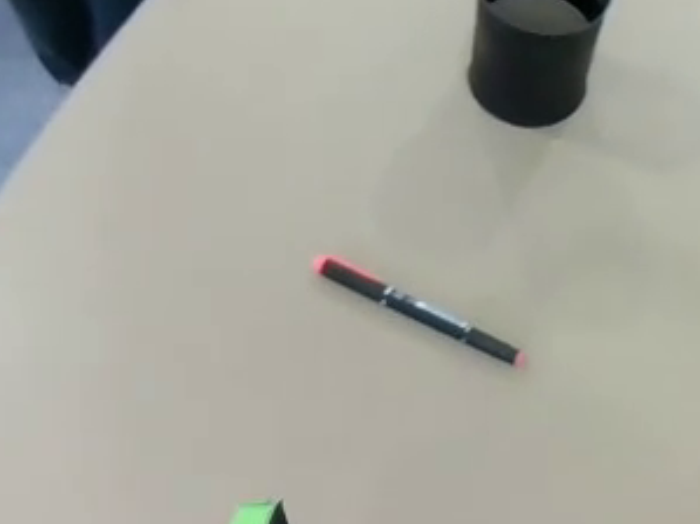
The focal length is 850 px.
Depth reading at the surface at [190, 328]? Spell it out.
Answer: fifty-one centimetres
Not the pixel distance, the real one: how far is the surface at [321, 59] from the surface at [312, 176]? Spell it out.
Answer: nine centimetres
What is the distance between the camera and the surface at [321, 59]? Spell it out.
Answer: fifty-eight centimetres
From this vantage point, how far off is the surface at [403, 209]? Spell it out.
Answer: fifty-three centimetres
